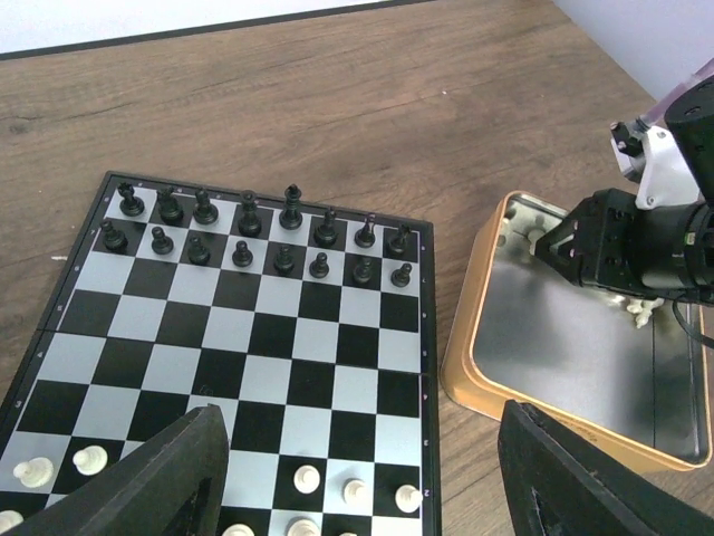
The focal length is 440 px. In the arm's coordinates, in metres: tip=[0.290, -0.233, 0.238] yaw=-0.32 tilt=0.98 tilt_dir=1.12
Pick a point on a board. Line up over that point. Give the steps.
Board: pixel (316, 367)
Going straight down, the gripper lands at: (300, 495)
Error right in the picture ≈ 0.006 m
Error up in the picture ≈ 0.083 m
Picture right, in the arm's axes = (cos(yaw), sin(yaw)) = (cos(-0.32), sin(-0.32)) = (0.949, -0.315)
Picture up, in the arm's axes = (-sin(yaw), cos(yaw)) = (0.315, 0.949)
Move = error right × picture right + error up × picture up = 0.006 × (0.949, -0.315) + 0.083 × (0.315, 0.949) = (0.032, 0.077) m
Target = tip + move = (0.290, -0.233) + (0.032, 0.077) = (0.322, -0.156) m
Distance to move = √(0.032² + 0.077²) = 0.083 m
Lined up already (within 0.02 m)? 0.083 ≥ 0.02, so no
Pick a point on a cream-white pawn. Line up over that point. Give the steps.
Cream-white pawn: pixel (36, 471)
Going straight down, the gripper lands at: (300, 495)
Error right in the picture ≈ -0.150 m
Error up in the picture ≈ 0.010 m
Picture right, in the arm's axes = (cos(yaw), sin(yaw)) = (cos(-0.32), sin(-0.32)) = (0.949, -0.315)
Picture up, in the arm's axes = (-sin(yaw), cos(yaw)) = (0.315, 0.949)
Move = error right × picture right + error up × picture up = -0.150 × (0.949, -0.315) + 0.010 × (0.315, 0.949) = (-0.139, 0.057) m
Target = tip + move = (0.290, -0.233) + (-0.139, 0.057) = (0.151, -0.176) m
Distance to move = √((-0.139)² + 0.057²) = 0.150 m
Lined up already (within 0.02 m)? 0.150 ≥ 0.02, so no
